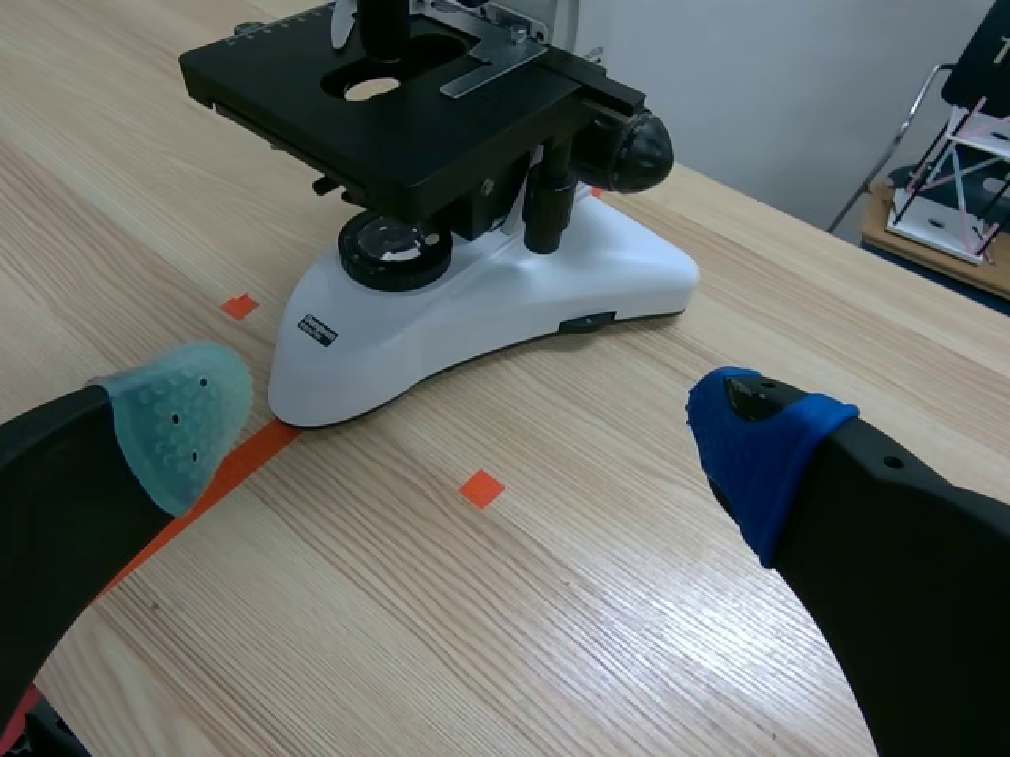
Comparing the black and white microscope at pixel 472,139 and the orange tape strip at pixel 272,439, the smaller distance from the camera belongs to the black and white microscope.
